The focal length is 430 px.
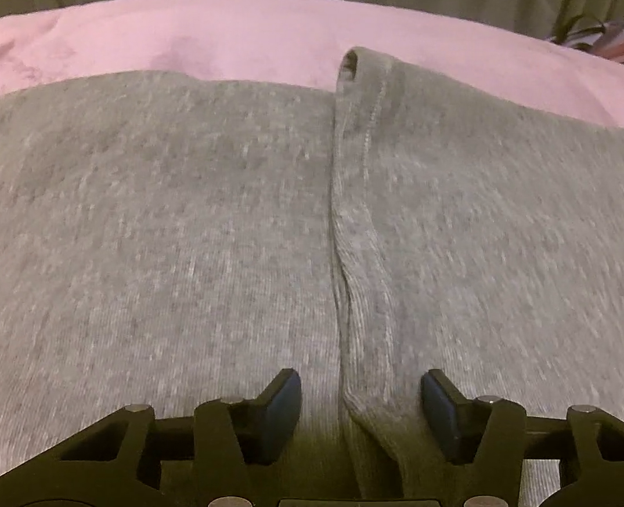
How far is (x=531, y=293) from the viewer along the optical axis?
0.173 m

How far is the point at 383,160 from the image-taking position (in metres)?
0.198

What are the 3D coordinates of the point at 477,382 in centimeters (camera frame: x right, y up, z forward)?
(6.0, -4.7, 14.5)

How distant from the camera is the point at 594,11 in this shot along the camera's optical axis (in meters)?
1.073

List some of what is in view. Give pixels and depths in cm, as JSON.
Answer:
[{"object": "pink blanket", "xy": [239, 32], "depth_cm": 32.9}, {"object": "raised seam ridge", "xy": [356, 183], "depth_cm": 18.8}]

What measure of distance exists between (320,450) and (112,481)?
3.04 inches

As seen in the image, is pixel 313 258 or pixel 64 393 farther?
pixel 313 258

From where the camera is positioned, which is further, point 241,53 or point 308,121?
point 241,53

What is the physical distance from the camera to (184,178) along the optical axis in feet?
0.627

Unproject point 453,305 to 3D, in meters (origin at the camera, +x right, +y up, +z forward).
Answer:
(0.055, -0.020, 0.162)

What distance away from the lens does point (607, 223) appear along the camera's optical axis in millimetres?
204

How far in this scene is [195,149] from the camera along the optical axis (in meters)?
0.199

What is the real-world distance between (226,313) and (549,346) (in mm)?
131

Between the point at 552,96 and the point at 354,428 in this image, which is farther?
the point at 552,96

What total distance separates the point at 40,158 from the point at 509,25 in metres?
1.371

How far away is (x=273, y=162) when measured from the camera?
0.201 meters

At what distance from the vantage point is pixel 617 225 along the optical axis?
0.674 ft
